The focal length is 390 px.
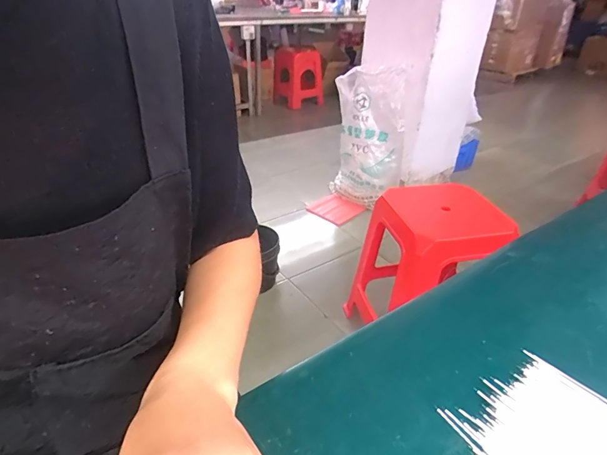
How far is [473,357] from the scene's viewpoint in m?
0.299

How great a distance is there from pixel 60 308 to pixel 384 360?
0.221 meters

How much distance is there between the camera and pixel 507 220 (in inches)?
36.56

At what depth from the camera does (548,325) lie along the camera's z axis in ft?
1.068

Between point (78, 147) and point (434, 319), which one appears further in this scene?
point (434, 319)

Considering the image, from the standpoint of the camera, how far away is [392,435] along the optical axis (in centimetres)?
24.9

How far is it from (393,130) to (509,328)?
1483 mm

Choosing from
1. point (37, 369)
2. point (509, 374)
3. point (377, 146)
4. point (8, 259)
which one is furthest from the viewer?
point (377, 146)

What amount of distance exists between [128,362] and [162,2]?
0.233 metres

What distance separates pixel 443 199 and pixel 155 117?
0.925 metres

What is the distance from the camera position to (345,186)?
1.938 m

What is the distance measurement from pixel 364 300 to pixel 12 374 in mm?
997

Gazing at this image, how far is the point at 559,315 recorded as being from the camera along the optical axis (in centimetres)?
33.8

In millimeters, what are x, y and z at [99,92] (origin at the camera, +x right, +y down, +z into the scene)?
(-107, -71, 205)

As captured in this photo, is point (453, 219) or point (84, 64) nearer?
point (84, 64)

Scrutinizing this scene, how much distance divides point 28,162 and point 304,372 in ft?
0.689

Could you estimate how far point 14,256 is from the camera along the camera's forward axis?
6.96 inches

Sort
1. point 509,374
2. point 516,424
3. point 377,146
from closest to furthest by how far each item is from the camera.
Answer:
point 516,424
point 509,374
point 377,146

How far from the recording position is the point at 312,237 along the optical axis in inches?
69.91

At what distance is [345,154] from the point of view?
190.0cm

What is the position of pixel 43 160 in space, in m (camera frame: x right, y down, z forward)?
(-0.130, -0.034, 0.196)

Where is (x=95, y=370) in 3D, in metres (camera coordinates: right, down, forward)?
(-0.135, 0.094, 0.255)

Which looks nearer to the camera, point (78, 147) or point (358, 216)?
point (78, 147)
